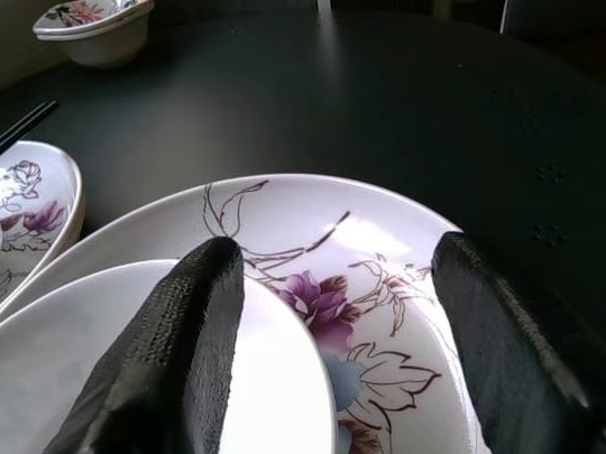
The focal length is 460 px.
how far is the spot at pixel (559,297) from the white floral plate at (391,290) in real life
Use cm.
I'd say 10.6 cm.
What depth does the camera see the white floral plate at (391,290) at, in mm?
Estimated at 177 mm.
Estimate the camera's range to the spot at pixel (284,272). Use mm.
198 mm.
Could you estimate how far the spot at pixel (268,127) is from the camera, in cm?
Somewhere near 33.4 cm.
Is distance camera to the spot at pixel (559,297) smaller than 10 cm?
yep
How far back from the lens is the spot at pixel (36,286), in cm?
It's 18.5 cm away.
